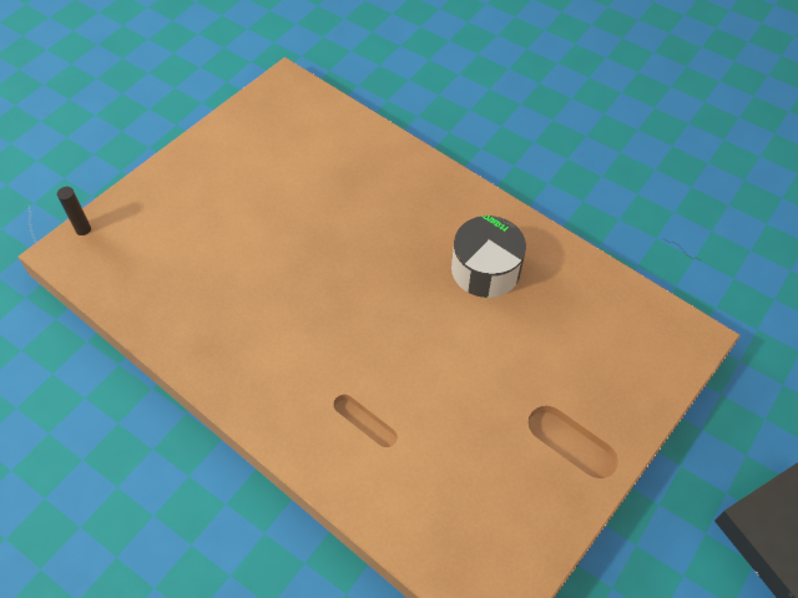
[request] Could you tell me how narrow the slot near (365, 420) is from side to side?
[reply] 0.006m
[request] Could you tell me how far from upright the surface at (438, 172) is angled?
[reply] 90 degrees
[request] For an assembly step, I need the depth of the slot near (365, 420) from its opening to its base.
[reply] 0.004m
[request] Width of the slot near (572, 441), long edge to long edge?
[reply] 0.011m
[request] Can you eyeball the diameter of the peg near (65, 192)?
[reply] 0.005m
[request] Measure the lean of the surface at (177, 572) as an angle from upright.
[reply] 90 degrees
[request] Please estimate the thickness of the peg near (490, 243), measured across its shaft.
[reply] 0.021m
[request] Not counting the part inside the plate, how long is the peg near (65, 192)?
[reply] 0.018m
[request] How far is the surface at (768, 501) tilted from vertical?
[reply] 90 degrees
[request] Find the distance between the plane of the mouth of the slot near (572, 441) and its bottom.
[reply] 0.004m
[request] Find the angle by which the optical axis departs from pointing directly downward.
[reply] 33 degrees
